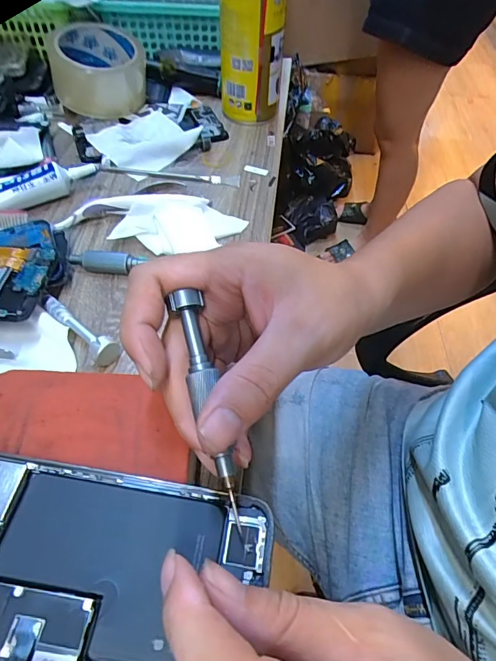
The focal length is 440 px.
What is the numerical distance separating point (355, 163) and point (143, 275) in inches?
66.97

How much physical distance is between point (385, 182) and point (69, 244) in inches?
43.67

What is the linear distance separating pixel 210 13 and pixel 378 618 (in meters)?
0.635

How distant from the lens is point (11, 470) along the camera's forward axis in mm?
199

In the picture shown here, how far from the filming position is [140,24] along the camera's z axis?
0.561 m

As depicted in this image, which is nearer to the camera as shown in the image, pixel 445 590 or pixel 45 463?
pixel 45 463

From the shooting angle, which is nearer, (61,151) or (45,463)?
(45,463)

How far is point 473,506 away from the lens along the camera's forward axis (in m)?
0.286

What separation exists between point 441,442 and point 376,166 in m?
1.733

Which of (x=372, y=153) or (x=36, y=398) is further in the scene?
(x=372, y=153)

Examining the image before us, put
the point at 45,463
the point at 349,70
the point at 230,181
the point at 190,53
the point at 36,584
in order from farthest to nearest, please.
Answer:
the point at 349,70
the point at 190,53
the point at 230,181
the point at 45,463
the point at 36,584

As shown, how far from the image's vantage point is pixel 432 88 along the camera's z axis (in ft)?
3.280

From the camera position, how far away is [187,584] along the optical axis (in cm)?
14.8

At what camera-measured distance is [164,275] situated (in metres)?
0.195

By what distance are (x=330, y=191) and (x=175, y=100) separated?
3.783 ft

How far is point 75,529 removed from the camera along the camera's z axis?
0.614 feet

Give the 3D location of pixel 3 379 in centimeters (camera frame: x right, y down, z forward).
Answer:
(-13.5, 2.7, 24.2)

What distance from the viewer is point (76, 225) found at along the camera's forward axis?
0.380 m

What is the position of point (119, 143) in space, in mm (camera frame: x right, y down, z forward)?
(-133, -194, 456)

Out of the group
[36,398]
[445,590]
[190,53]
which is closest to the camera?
[36,398]

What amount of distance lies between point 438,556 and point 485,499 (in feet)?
0.168

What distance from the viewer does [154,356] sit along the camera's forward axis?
18.7 cm

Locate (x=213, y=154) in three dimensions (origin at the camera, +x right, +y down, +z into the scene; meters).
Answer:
(-0.035, -0.181, 0.453)
